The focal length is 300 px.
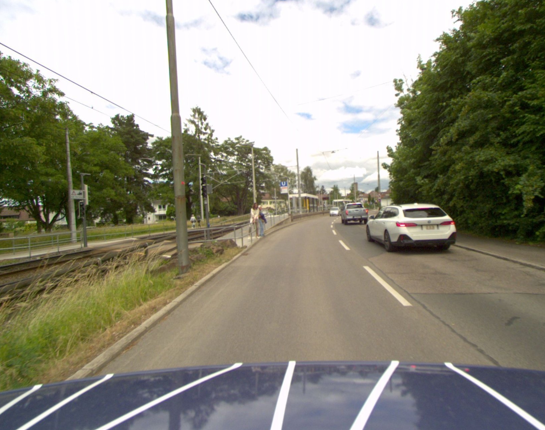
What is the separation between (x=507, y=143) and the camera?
30.5 feet

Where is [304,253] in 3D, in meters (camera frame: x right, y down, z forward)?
(1.18, 1.36, 10.75)

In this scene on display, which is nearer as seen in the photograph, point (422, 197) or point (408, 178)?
point (408, 178)

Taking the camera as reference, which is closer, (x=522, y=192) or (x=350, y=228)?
(x=522, y=192)

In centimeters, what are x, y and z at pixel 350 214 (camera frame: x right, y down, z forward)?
(611, -2, 2315)

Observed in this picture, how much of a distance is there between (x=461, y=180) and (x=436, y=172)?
3878 mm

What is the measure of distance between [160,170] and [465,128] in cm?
4886

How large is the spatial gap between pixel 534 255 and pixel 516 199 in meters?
1.86

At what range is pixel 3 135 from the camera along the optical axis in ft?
66.3

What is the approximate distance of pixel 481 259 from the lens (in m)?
8.09

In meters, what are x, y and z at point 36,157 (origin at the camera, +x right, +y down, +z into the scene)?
(-13.78, -3.39, 18.90)

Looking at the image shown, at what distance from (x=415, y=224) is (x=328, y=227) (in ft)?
50.4

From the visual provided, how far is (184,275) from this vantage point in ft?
22.9

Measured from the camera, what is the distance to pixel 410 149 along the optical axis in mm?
16603

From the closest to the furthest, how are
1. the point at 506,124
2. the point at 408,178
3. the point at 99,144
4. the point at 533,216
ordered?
the point at 533,216 → the point at 506,124 → the point at 408,178 → the point at 99,144

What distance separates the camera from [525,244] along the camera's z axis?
8772mm

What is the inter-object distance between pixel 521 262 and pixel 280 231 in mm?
14529

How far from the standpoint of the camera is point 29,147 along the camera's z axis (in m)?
19.0

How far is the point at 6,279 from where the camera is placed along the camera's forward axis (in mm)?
10628

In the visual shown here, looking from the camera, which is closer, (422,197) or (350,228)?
(422,197)

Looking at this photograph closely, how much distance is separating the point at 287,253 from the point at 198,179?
39.2m

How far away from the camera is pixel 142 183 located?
49.1 metres

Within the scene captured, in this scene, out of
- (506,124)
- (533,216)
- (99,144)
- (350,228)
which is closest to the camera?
(533,216)
